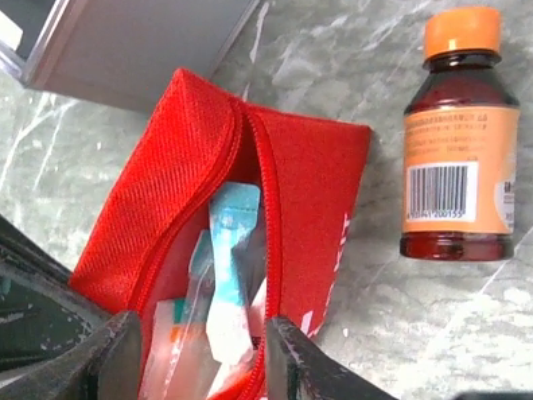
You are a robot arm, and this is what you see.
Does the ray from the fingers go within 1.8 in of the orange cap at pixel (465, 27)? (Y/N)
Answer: N.
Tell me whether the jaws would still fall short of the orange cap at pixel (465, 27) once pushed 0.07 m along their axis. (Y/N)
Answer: Y.
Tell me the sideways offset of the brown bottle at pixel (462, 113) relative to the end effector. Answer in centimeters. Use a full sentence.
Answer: I need to move sideways to line up with the brown bottle at pixel (462, 113), and the move is 9.4 cm right.
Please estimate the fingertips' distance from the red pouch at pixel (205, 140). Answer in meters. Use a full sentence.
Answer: The gap from the gripper tips to the red pouch at pixel (205, 140) is around 0.055 m.
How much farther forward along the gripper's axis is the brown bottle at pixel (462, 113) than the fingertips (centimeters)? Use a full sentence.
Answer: The along-axis distance from the fingertips to the brown bottle at pixel (462, 113) works out to 8.9 cm.
